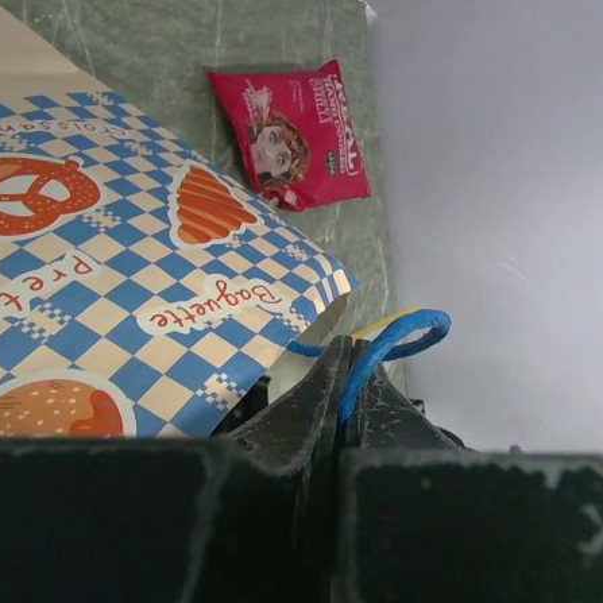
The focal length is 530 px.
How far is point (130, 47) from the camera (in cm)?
48.8
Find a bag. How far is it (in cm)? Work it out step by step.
Pixel: (304, 163)
Opposite edges: (274, 73), (309, 207)
Size in the image = sqrt((309 - 274)**2 + (207 - 73)**2) = 138 px
Real size ~ 16.3 cm
Distance from the camera = focal length * real size / size in the image = 530 * 16.3 / 138 = 62.6 cm
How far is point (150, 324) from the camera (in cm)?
19.9
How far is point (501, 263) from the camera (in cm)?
89.7
